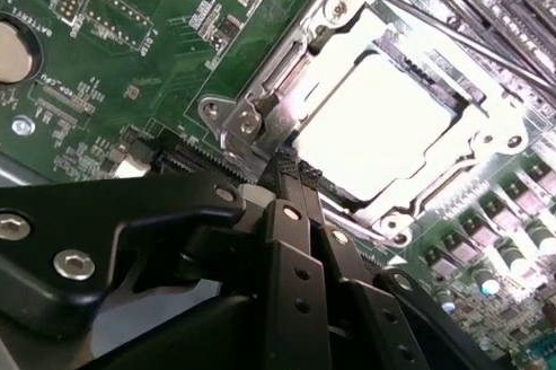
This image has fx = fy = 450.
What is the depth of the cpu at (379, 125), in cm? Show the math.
True span ≈ 4.3 cm
Opposite edges: (333, 181), (415, 82)
Span in pixels = √((415 − 333)² + (181 − 82)²) = 129 px
Depth = focal length × true span / span in pixels = 450 × 4.3 / 129 = 15.0 cm
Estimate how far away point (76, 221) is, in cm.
8.1
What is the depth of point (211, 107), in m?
0.16
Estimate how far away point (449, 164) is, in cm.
16.0
